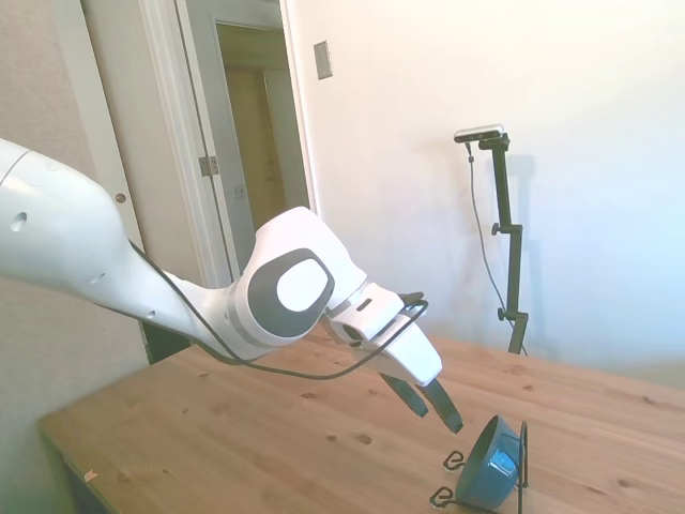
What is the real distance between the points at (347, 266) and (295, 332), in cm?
11.7
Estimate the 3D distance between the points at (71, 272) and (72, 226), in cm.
4.1
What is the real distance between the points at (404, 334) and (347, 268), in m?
0.108
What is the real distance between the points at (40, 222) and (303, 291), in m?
0.238
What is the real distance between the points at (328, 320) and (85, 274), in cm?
26.5
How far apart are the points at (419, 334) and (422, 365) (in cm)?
3.4
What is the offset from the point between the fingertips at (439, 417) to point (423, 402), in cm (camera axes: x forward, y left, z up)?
3.9, 1.4, 0.7
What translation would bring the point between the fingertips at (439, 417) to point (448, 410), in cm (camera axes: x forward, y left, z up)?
-5.2, 0.0, 2.8
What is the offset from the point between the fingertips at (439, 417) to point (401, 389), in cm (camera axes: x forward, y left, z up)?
3.1, 4.7, 2.8
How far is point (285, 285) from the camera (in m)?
0.441
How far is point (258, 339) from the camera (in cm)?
45.4
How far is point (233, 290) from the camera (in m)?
0.469
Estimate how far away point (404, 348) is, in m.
0.465
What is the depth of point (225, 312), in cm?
47.7
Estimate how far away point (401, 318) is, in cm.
48.1
